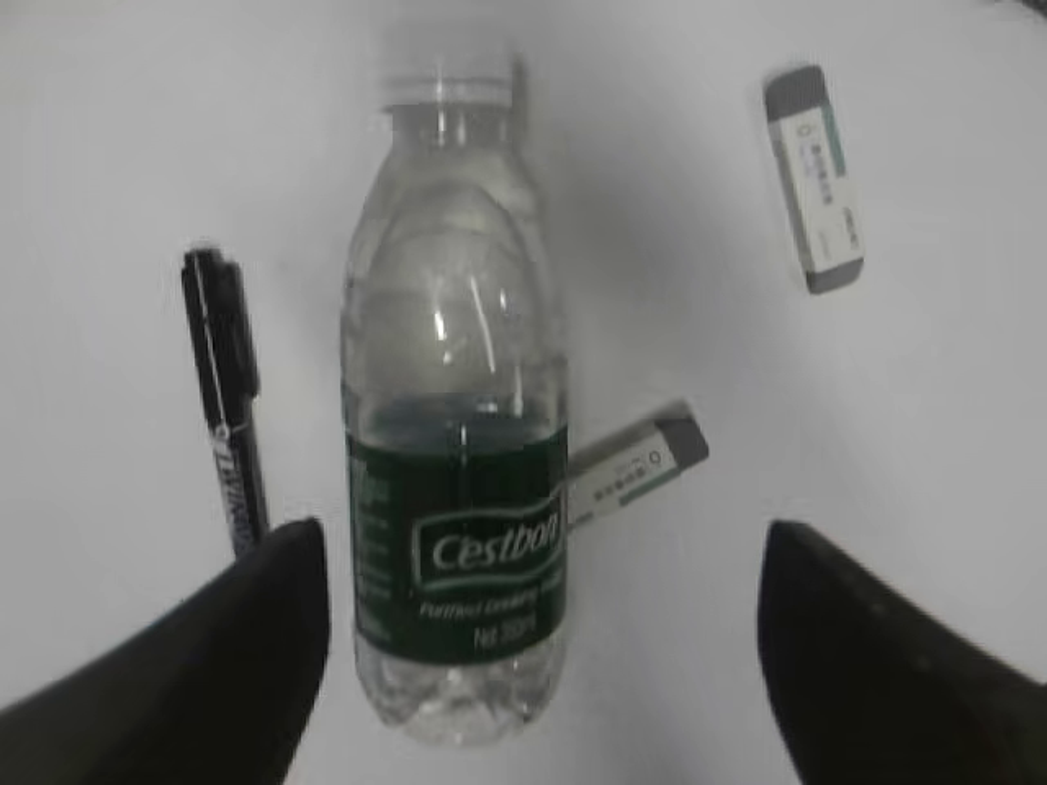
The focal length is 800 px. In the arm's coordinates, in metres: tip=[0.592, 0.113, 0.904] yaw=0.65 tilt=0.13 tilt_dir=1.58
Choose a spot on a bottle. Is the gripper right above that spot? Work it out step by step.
Bottle: pixel (452, 336)
Going straight down, the gripper lands at: (512, 416)
Offset right in the image ≈ -0.014 m
Offset up in the image ≈ 0.019 m
Image right, in the arm's axes = (cos(yaw), sin(yaw)) = (cos(0.65), sin(0.65)) = (0.796, 0.605)
Image up, in the arm's axes = (-sin(yaw), cos(yaw)) = (-0.605, 0.796)
Move = offset right · image right + offset up · image up = -0.014 · (0.796, 0.605) + 0.019 · (-0.605, 0.796) = (-0.023, 0.007) m
New position = tip + move = (0.592, 0.113) + (-0.023, 0.007) = (0.569, 0.120) m
Distance to move = √((-0.023)² + 0.007²) = 0.024 m
Lined up (within 0.02 m)? 0.024 ≥ 0.02, so no
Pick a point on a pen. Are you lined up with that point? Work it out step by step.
Pen: pixel (213, 282)
Going straight down, the gripper lands at: (512, 416)
Offset right in the image ≈ -0.079 m
Offset up in the image ≈ 0.025 m
Image right, in the arm's axes = (cos(yaw), sin(yaw)) = (cos(0.65), sin(0.65)) = (0.796, 0.605)
Image up, in the arm's axes = (-sin(yaw), cos(yaw)) = (-0.605, 0.796)
Move = offset right · image right + offset up · image up = -0.079 · (0.796, 0.605) + 0.025 · (-0.605, 0.796) = (-0.078, -0.028) m
New position = tip + move = (0.592, 0.113) + (-0.078, -0.028) = (0.514, 0.085) m
Distance to move = √((-0.078)² + (-0.028)²) = 0.083 m
Lined up (within 0.02 m)? 0.083 ≥ 0.02, so no
